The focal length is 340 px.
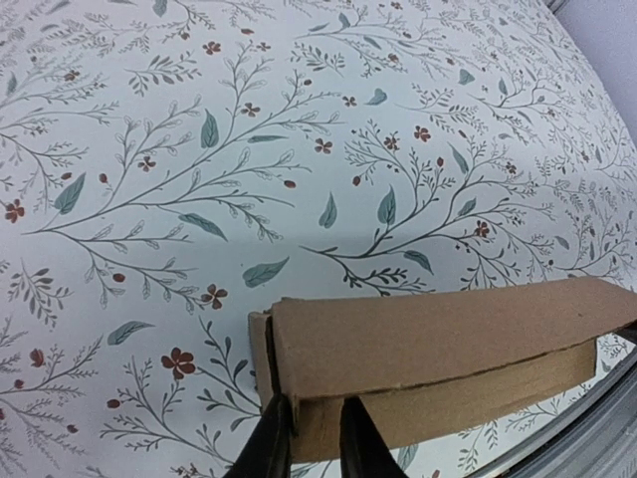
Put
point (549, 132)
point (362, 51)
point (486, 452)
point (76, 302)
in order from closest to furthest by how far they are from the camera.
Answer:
point (76, 302) → point (486, 452) → point (362, 51) → point (549, 132)

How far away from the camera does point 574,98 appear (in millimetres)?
395

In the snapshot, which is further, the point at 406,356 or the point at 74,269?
the point at 74,269

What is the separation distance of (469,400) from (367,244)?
13.2 cm

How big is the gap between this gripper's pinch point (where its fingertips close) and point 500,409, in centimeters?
8.9

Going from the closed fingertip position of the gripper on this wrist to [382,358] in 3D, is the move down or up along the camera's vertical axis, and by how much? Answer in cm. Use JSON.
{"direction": "up", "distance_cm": 1.7}

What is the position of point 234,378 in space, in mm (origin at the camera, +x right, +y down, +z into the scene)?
(-48, 85, 184)

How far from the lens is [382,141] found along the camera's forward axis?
262 mm

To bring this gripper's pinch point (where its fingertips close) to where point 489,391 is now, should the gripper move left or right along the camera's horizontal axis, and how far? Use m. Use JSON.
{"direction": "right", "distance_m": 0.072}

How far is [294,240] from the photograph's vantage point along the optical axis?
219mm

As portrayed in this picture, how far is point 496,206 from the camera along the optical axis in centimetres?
27.1

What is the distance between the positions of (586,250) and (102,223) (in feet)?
1.479

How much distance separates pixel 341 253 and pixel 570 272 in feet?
0.810

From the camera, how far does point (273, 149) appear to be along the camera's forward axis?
237 mm

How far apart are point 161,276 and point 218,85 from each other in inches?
6.08

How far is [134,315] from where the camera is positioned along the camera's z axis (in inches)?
7.13

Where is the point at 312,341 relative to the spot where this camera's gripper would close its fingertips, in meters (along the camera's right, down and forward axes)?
(-0.001, -0.021, 0.004)

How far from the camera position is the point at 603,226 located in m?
0.314

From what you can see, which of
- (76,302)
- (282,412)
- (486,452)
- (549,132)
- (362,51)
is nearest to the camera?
(282,412)

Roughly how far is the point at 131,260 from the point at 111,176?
0.063 m

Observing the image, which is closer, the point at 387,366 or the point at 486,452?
the point at 387,366

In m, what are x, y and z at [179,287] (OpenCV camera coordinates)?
(-0.082, 0.032, 0.193)

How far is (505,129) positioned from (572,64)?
0.362 m

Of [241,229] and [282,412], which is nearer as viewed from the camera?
[282,412]

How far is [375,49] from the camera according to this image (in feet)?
0.985

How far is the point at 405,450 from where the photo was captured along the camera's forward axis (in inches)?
7.48

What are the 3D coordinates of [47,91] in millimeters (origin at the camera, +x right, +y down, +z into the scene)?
(-228, -121, 209)
